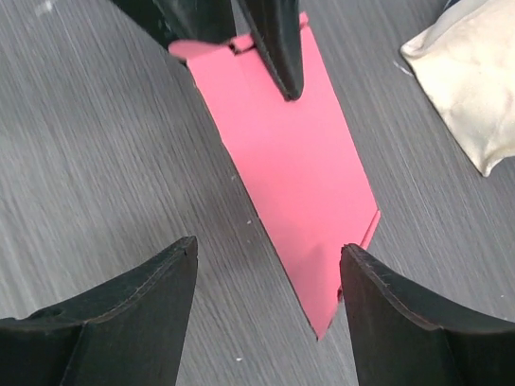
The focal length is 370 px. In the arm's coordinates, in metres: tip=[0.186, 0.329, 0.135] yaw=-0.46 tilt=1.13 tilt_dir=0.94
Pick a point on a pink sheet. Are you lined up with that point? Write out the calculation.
Pink sheet: pixel (293, 151)
Spot straight below the gripper: (212, 265)
Error right in the image ≈ 0.012 m
Error up in the image ≈ 0.044 m
Image right, in the arm's axes = (cos(yaw), sin(yaw)) = (cos(-0.46), sin(-0.46)) = (0.896, -0.444)
Image up, in the arm's axes = (-sin(yaw), cos(yaw)) = (0.444, 0.896)
Move = error right · image right + error up · image up = 0.012 · (0.896, -0.444) + 0.044 · (0.444, 0.896) = (0.030, 0.034) m
Goal = tip + move = (0.186, 0.329) + (0.030, 0.034) = (0.216, 0.363) m
Length of the move = √(0.030² + 0.034²) = 0.045 m
Lined up (within 0.02 m)? 0.045 ≥ 0.02, so no
